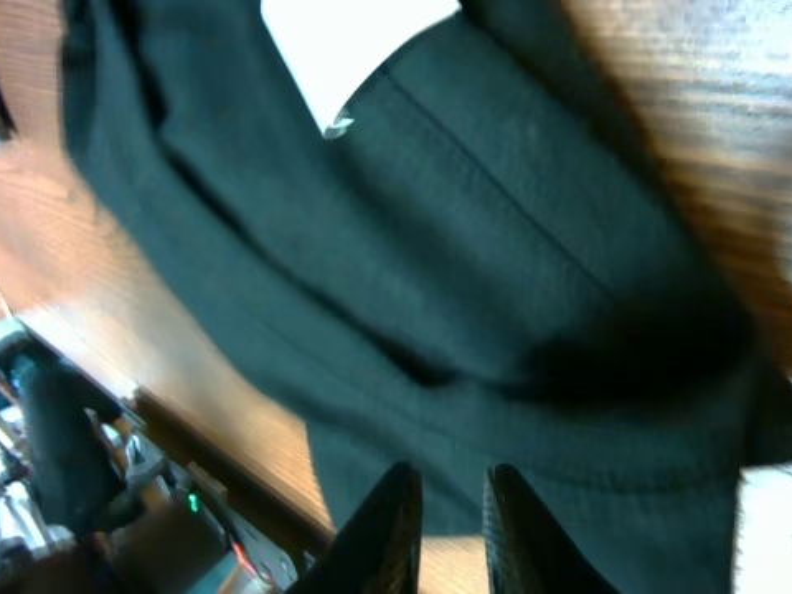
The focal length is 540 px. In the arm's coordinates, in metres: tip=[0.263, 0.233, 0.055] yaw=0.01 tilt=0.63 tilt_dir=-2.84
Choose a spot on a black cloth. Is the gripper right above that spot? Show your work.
Black cloth: at (509, 213)
Where the gripper would land: (558, 359)
Error right in the image ≈ -0.017 m
Error up in the image ≈ 0.032 m
Image right, in the arm's axes = (cos(yaw), sin(yaw)) = (cos(0.01), sin(0.01)) = (1.000, 0.010)
Image up, in the arm's axes = (-sin(yaw), cos(yaw)) = (-0.010, 1.000)
Move = error right × image right + error up × image up = -0.017 × (1.000, 0.010) + 0.032 × (-0.010, 1.000) = (-0.017, 0.032) m
Target = tip + move = (0.263, 0.233) + (-0.017, 0.032) = (0.246, 0.265) m
Distance to move = √((-0.017)² + 0.032²) = 0.036 m
Lined up (within 0.02 m)? 0.036 ≥ 0.02, so no
